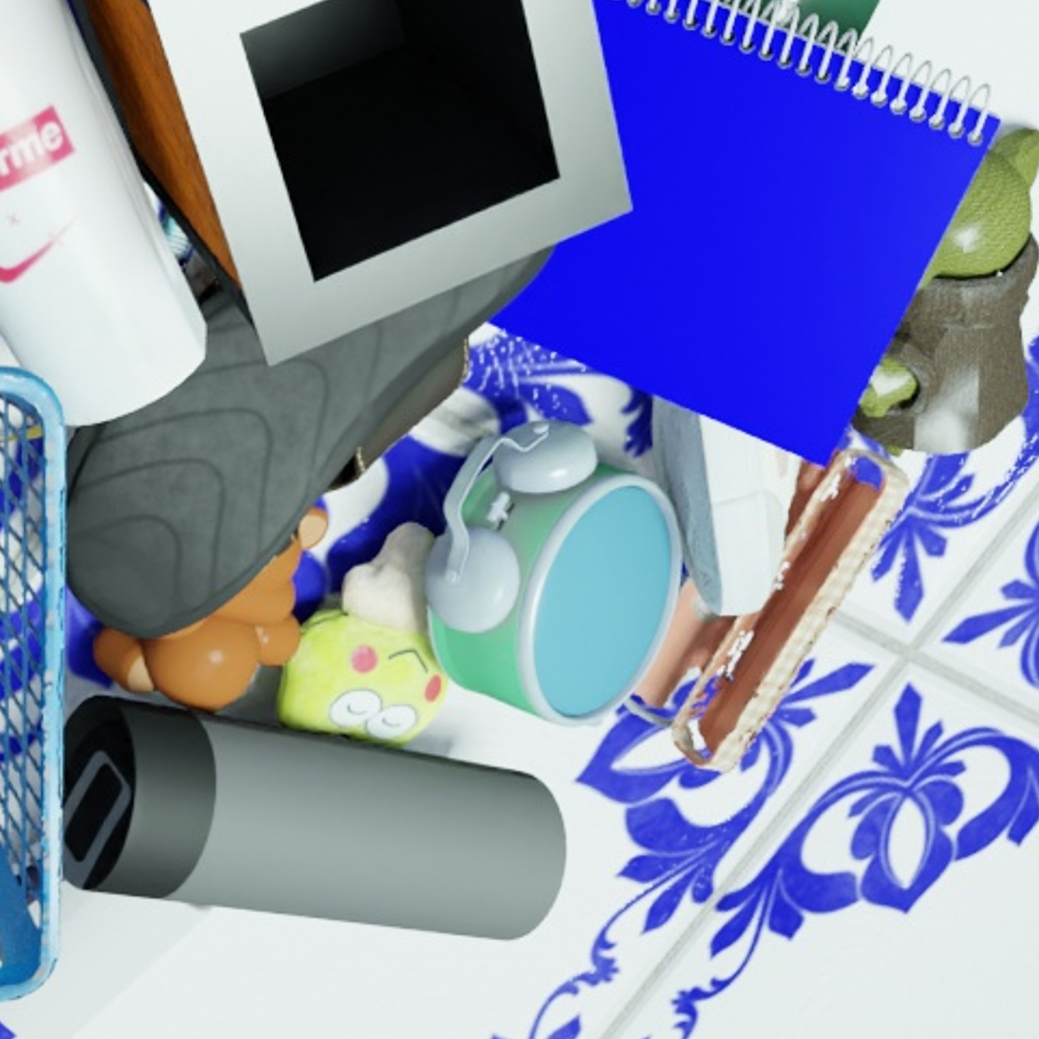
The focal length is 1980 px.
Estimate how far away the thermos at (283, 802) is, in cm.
90.4
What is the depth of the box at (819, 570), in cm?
99.3
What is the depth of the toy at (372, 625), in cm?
94.0
